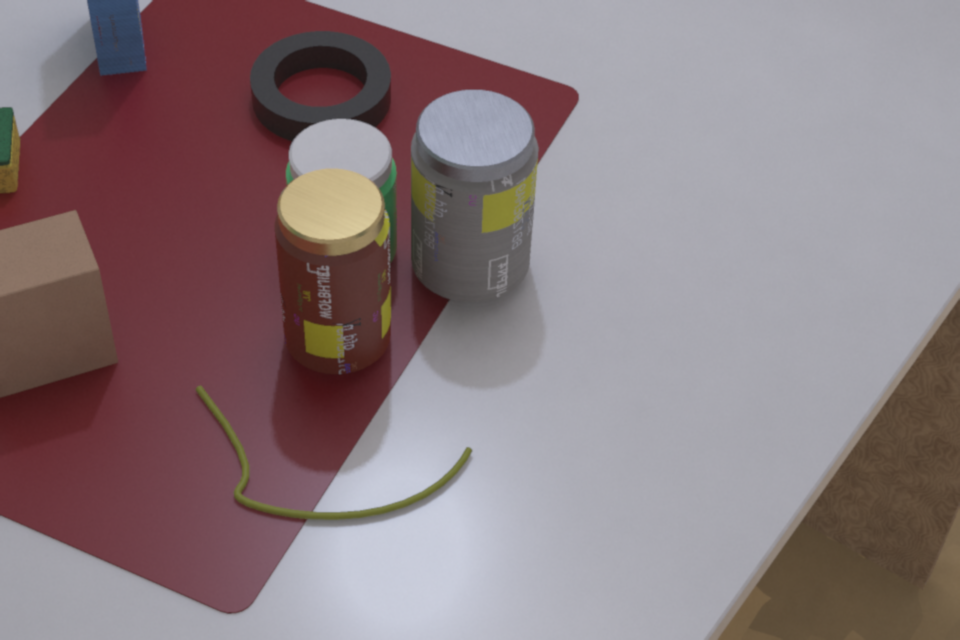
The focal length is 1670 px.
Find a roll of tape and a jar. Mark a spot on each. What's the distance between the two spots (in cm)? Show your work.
Roll of tape: at (315, 56), depth ≈ 139.2 cm
Jar: at (334, 270), depth ≈ 109.6 cm
Offset across the image ≈ 19.1 cm
Depth offset = 139.2 − 109.6 = 29.6 cm
Total distance = √(offset across the image² + depth offset²) = √(19.1² + 29.6²) = 35.2 cm
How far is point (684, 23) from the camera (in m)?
1.459
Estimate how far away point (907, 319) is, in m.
1.237
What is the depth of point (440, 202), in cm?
115.7
